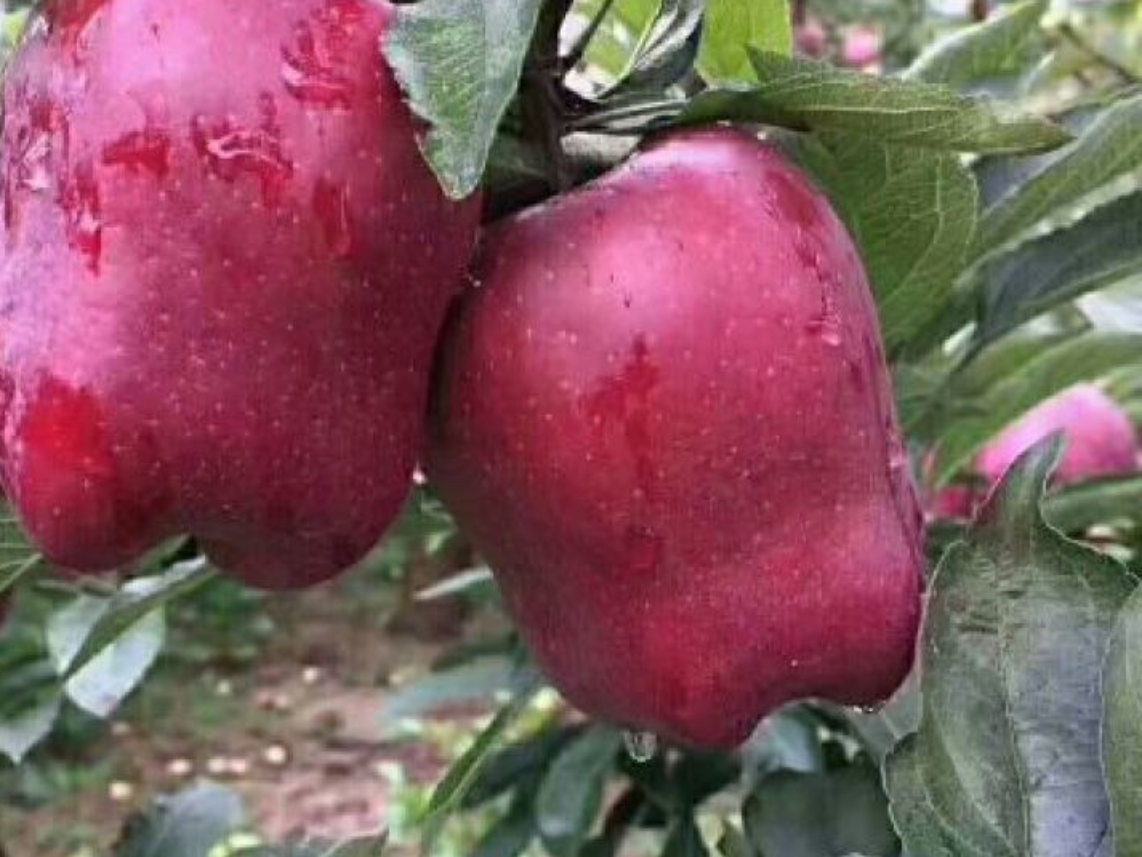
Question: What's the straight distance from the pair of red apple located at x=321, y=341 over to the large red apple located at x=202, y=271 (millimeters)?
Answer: around 20 millimeters

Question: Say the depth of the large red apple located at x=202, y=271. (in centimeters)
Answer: around 39.2 centimeters

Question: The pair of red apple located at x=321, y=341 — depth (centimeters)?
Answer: around 40.1 centimeters

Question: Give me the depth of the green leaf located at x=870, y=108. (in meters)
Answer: around 0.426 meters

